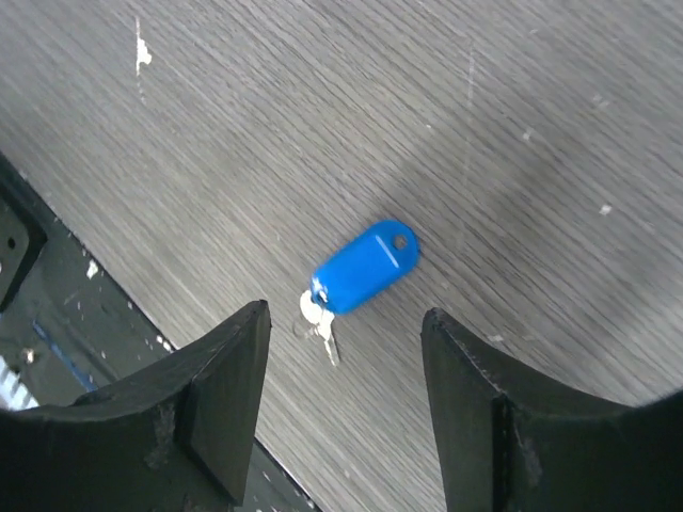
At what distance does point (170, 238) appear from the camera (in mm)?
216

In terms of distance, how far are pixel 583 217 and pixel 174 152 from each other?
16.7 cm

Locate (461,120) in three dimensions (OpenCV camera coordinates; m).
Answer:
(0.041, -0.046, 0.157)

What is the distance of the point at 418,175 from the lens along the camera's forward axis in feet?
0.543

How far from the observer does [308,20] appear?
0.567 ft

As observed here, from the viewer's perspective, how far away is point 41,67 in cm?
23.1

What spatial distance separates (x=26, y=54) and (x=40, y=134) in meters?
0.039

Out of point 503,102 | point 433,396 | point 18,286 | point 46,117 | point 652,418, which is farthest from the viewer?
point 18,286

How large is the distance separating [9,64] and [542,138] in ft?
0.852

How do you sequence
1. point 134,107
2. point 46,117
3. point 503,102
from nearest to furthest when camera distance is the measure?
point 503,102, point 134,107, point 46,117

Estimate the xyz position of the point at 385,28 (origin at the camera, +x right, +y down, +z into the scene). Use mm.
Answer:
(16, -80, 162)

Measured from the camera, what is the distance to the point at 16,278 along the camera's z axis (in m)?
0.254

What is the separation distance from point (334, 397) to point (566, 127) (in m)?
0.134

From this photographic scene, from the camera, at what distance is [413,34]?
0.159 metres

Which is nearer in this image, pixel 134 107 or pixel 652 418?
pixel 652 418

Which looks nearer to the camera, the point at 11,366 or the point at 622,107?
the point at 622,107

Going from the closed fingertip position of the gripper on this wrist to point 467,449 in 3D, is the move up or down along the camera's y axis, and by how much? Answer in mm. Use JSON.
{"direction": "down", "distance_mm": 20}

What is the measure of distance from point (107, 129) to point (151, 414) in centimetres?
19.5

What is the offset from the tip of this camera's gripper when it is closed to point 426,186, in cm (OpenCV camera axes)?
(3.0, -4.5, 1.6)

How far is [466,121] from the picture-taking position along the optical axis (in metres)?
0.156

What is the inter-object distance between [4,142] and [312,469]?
23.4cm

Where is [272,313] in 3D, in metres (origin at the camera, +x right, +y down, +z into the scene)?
(-0.029, 0.025, 0.200)

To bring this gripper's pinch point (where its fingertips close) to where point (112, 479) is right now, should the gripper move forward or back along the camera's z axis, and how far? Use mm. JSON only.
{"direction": "back", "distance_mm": 93}

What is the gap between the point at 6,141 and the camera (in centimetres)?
25.0

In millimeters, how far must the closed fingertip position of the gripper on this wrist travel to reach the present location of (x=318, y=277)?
33

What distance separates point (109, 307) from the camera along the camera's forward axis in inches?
9.38

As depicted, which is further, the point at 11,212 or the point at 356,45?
the point at 11,212
